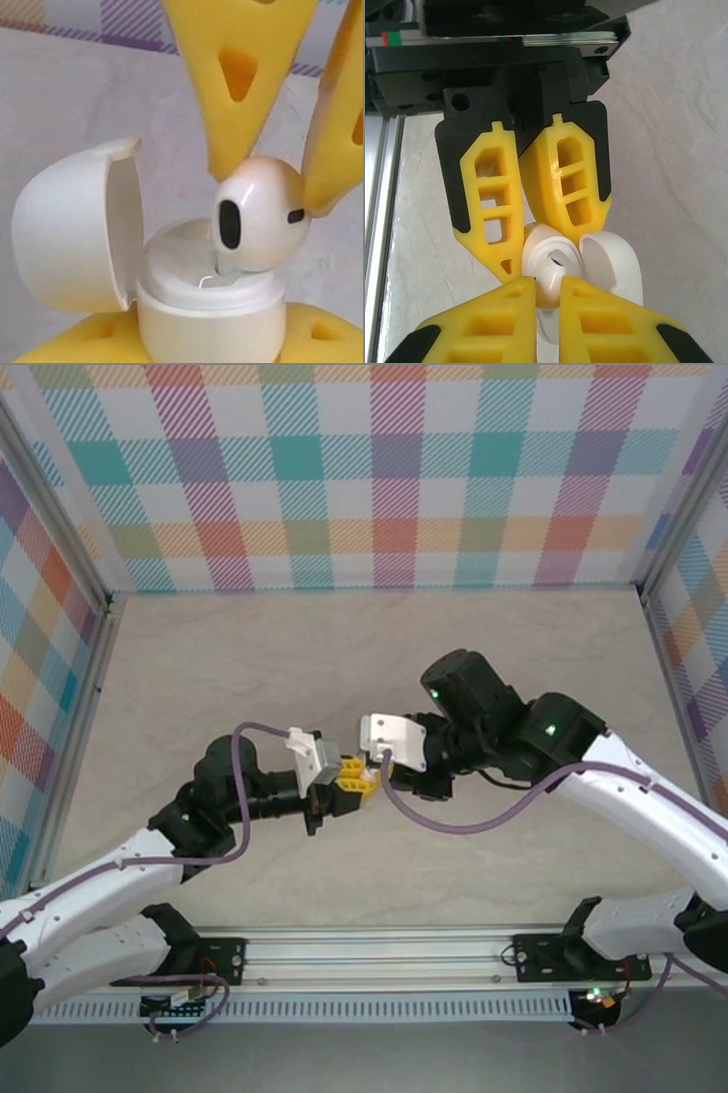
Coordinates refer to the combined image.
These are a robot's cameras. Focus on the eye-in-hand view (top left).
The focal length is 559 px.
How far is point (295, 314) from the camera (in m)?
0.084
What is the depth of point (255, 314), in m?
0.069
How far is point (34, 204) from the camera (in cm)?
7.2
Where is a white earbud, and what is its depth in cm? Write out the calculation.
Pixel: (254, 223)
Edge pixels: (260, 156), (260, 271)
Size in pixels = 271 - 156 = 115 px
Actual size: about 1.5 cm
Depth = focal length * actual size / size in pixels = 559 * 1.5 / 115 = 7.3 cm
